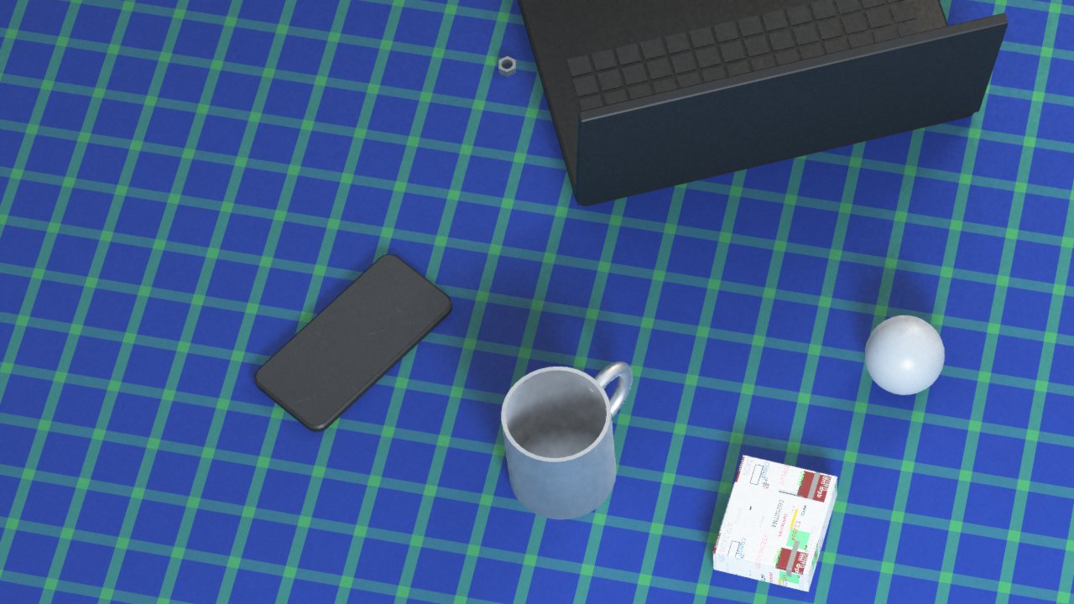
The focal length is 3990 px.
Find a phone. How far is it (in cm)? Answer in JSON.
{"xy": [352, 342], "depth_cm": 289.5}
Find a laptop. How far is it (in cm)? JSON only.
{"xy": [751, 105], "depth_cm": 282.1}
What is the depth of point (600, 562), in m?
2.799
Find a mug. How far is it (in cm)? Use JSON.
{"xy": [563, 439], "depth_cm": 284.8}
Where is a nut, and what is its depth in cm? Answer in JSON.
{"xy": [504, 62], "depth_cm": 302.2}
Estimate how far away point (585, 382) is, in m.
2.787
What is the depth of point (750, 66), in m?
2.996
